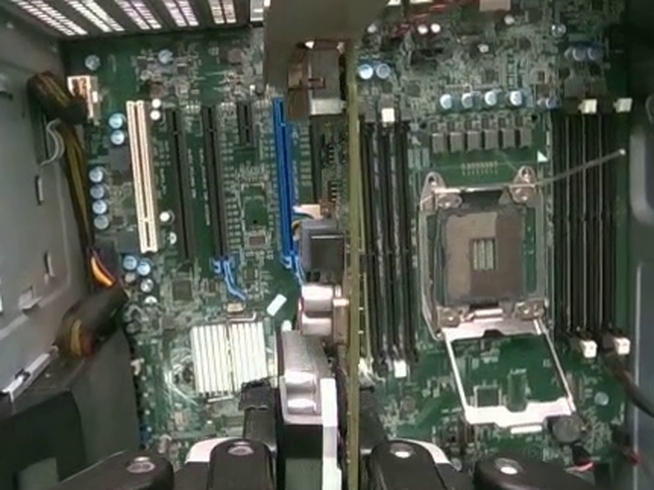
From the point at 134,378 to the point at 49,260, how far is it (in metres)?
0.103

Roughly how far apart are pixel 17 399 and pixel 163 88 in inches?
7.36

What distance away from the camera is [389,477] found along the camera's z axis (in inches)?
3.99

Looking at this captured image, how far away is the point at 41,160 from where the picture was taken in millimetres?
285

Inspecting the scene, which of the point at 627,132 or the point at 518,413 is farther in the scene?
the point at 627,132

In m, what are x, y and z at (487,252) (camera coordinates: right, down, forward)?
(0.096, 0.004, 0.371)

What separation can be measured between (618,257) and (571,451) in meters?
0.128

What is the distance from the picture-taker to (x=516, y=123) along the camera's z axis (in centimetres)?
36.0

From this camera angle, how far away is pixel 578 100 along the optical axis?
0.348 metres

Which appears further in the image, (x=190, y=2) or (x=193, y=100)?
(x=193, y=100)

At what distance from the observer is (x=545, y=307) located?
0.379m

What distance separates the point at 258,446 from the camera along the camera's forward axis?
4.43 inches

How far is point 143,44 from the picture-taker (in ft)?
1.081

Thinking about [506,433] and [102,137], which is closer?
[102,137]

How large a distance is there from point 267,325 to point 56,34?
20.2 cm

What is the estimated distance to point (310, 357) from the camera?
14.1 cm

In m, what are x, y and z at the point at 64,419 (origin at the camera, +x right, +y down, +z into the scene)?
(-0.108, 0.072, 0.238)
